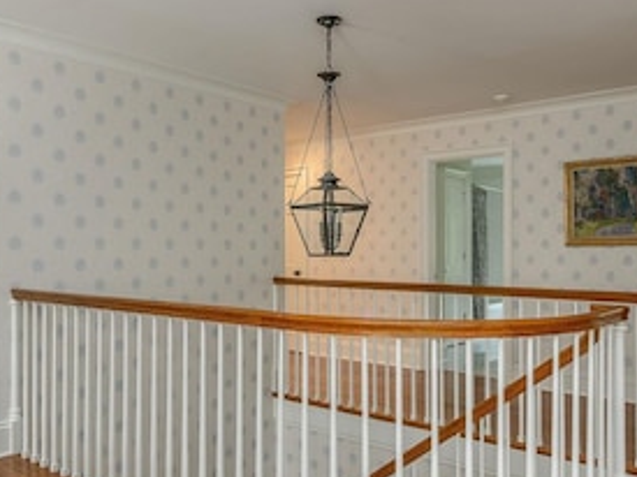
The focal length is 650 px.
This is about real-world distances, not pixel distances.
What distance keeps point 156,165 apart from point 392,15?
80.7 inches

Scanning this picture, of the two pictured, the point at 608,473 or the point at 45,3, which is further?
the point at 45,3

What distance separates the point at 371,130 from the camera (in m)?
6.87

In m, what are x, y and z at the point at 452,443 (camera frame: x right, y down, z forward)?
(0.87, 1.32, 4.20)

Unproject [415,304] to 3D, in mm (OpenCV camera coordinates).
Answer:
(892, 600, 5927)

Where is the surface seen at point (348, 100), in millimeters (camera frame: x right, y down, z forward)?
(264, -1177, 5593)

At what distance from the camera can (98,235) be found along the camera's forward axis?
4355mm

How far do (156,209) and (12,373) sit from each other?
4.70 feet

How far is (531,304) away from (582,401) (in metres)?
0.88

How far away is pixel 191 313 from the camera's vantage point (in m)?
2.90

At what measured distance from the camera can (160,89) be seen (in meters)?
4.73

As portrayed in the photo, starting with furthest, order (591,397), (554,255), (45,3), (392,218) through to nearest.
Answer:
(392,218) → (554,255) → (45,3) → (591,397)

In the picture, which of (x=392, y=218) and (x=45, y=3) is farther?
(x=392, y=218)

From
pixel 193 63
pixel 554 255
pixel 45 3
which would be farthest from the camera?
pixel 554 255

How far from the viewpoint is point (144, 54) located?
4390 mm

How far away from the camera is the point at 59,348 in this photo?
3.90 m

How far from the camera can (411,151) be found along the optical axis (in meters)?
6.57

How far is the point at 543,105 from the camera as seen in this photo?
5578 millimetres

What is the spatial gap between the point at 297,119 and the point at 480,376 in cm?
295

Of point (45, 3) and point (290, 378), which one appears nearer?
point (45, 3)

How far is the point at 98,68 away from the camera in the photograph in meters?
4.37

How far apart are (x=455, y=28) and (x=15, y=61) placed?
2612 mm

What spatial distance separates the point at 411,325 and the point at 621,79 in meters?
3.50
